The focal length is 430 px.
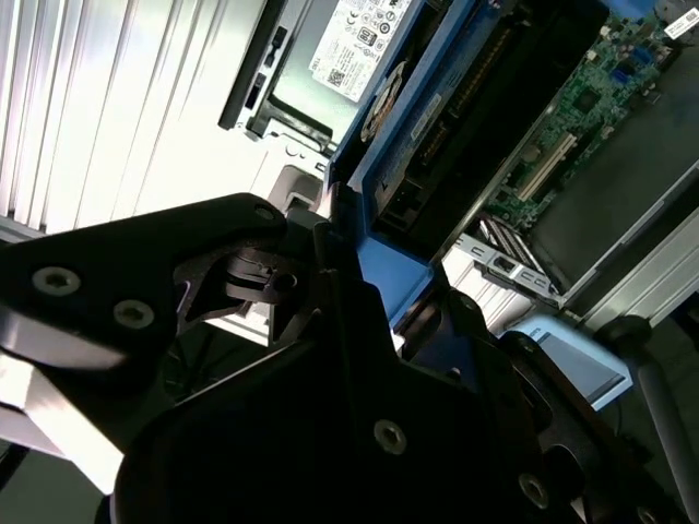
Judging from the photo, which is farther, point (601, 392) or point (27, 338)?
point (601, 392)

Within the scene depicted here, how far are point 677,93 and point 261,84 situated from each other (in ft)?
1.271

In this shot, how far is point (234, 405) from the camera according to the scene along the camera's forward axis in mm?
66

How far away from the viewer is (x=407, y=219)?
13.3cm

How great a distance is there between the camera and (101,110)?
47.9 cm

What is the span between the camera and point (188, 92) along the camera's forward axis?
0.467 m

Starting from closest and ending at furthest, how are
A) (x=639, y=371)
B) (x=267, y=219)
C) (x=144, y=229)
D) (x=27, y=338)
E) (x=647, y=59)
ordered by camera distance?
(x=27, y=338), (x=144, y=229), (x=267, y=219), (x=647, y=59), (x=639, y=371)

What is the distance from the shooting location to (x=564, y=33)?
107 mm

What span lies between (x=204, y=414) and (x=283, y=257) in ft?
0.164

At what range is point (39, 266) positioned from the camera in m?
0.067

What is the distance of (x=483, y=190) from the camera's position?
0.127 metres

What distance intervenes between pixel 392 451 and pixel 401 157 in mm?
93

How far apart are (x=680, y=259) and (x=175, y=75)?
665mm

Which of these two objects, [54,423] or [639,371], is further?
[639,371]

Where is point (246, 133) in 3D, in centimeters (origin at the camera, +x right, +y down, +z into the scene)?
(-7.6, -9.4, 32.2)

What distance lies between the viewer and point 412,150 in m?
0.129

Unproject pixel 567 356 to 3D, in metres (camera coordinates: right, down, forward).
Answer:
(0.315, 0.139, 0.616)
